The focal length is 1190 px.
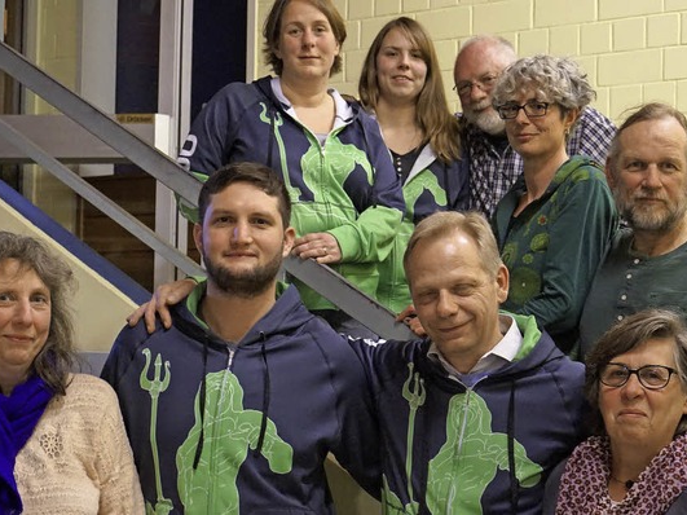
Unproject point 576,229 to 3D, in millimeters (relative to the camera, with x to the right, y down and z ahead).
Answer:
(557, -67, 2847)

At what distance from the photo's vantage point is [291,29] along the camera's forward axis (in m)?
3.37

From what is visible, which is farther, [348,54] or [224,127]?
[348,54]

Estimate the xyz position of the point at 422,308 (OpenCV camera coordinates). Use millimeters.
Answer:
(165, 107, 2500)

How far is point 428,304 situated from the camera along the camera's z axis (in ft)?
8.16

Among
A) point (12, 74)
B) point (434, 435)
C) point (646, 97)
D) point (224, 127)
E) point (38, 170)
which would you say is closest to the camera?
point (434, 435)

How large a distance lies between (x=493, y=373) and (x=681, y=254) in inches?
20.2

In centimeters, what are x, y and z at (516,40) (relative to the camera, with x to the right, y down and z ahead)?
(77, -96, 526)

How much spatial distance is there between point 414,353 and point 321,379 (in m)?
0.22

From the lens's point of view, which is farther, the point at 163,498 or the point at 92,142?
the point at 92,142

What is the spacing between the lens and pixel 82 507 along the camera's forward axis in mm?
2484

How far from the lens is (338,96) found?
347 centimetres

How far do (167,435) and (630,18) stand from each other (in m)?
3.19

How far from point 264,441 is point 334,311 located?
73cm

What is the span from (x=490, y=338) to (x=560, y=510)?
40 cm

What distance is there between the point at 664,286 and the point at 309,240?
0.93 m

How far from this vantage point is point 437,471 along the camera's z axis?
2.47 m

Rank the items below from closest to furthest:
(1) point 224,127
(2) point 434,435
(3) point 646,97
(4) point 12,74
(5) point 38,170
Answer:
(2) point 434,435, (1) point 224,127, (4) point 12,74, (3) point 646,97, (5) point 38,170

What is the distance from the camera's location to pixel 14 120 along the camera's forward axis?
5343 mm

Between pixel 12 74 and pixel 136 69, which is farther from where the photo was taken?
pixel 136 69

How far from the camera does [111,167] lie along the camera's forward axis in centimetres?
584

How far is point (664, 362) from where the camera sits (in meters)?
2.29

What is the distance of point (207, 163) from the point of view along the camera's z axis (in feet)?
10.8
